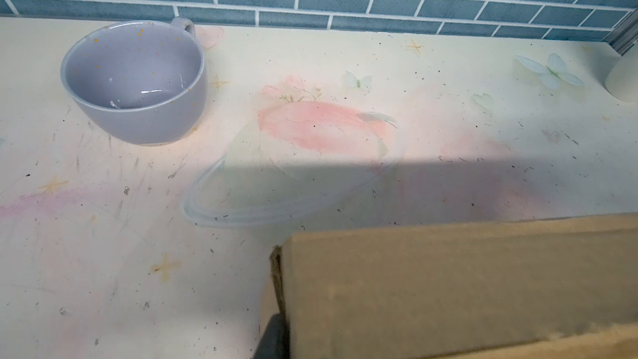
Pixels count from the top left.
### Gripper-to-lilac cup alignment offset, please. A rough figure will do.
Left: 8 inches / up: 0 inches

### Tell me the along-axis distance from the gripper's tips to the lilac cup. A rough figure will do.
11 inches

